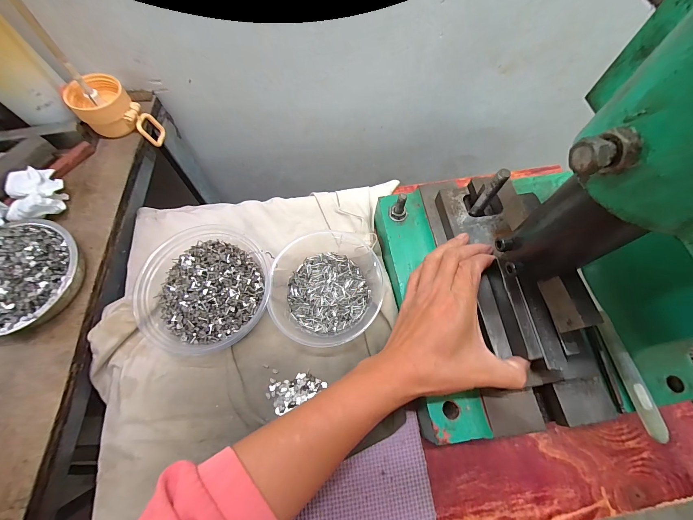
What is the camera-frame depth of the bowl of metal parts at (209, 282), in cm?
32.5
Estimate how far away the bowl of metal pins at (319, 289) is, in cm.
33.3
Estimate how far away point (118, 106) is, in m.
0.357
